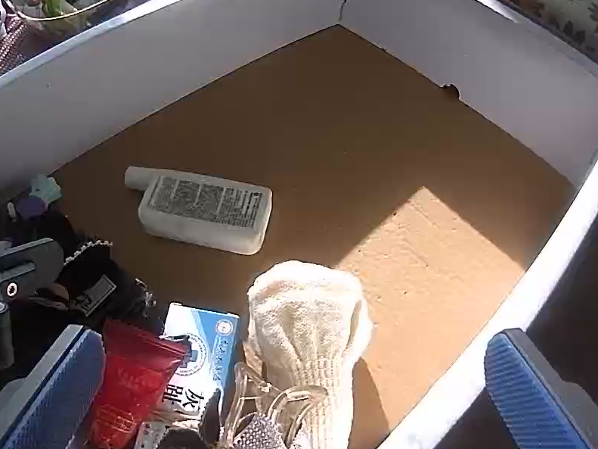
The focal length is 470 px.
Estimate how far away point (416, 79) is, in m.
0.413
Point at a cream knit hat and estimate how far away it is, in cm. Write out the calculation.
Position in the image: (310, 325)
Edges: (246, 347), (352, 369)
Size in pixels = √((352 - 246)² + (369 - 347)²) = 108 px
True size ≈ 5.5 cm
Distance = focal length × true size / size in pixels = 470 × 5.5 / 108 = 23.9 cm
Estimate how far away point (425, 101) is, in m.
0.396
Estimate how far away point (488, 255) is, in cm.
30.5
